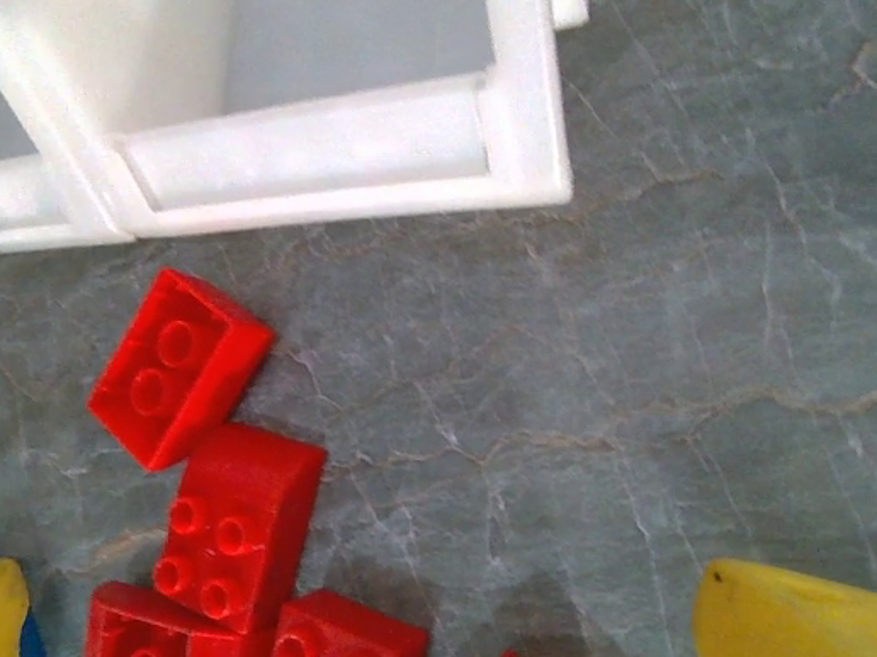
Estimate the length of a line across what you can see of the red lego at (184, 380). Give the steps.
Physical size ≈ 3.6 cm
Endpoints: (122, 343), (231, 408)
Size in pixels = sqrt((231 - 122)^2 + (408 - 343)^2) = 127 px
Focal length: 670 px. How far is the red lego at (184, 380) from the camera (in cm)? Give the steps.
Distance from the camera = focal length * physical size / size in pixels = 670 * 3.6 / 127 = 19.0 cm
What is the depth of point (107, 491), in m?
0.21
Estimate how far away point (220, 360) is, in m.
0.17
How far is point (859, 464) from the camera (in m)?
0.13
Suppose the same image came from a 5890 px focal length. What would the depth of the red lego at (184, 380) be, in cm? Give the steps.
Distance from the camera = focal length * physical size / size in pixels = 5890 * 3.6 / 127 = 167.0 cm
